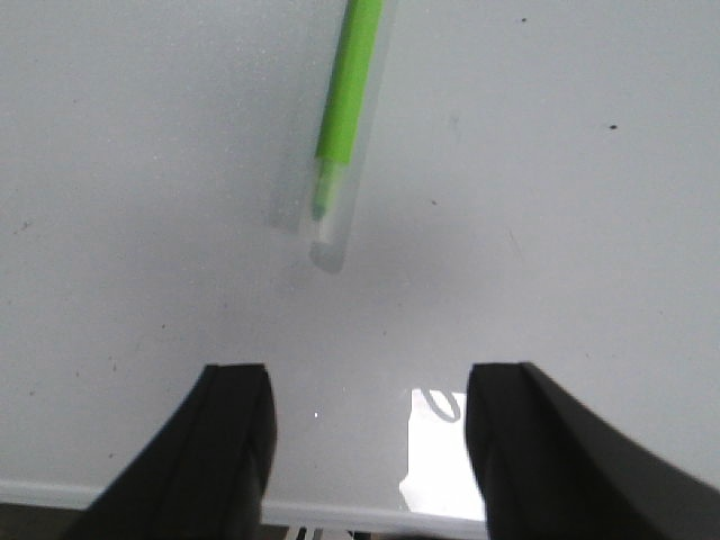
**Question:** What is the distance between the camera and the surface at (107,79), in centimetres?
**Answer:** Maybe 25.7 centimetres.

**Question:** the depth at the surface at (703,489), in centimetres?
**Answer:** Close to 7.1 centimetres.

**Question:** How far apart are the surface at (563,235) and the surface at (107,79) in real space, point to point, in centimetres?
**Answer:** 21.9 centimetres or so.

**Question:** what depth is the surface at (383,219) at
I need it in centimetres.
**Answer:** Estimated at 25.0 centimetres.

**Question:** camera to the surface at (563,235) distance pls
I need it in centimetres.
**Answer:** I'd estimate 24.7 centimetres.

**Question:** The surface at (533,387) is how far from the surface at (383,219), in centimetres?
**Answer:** They're about 15.7 centimetres apart.

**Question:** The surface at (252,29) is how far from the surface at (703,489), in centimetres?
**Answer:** ~24.7 centimetres

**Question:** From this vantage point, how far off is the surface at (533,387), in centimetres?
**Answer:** Close to 9.9 centimetres.

